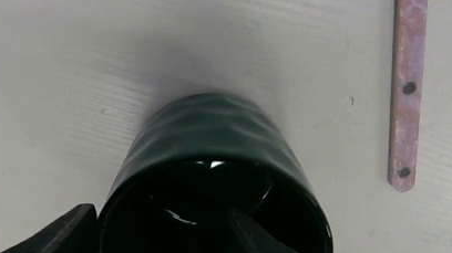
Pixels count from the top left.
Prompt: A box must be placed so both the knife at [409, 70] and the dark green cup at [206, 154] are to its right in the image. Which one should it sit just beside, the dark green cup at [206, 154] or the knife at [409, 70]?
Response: the dark green cup

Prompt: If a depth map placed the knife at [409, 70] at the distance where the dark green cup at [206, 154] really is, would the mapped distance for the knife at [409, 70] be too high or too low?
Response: too low

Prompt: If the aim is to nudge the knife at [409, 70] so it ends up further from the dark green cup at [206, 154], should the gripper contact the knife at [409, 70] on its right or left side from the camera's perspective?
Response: left

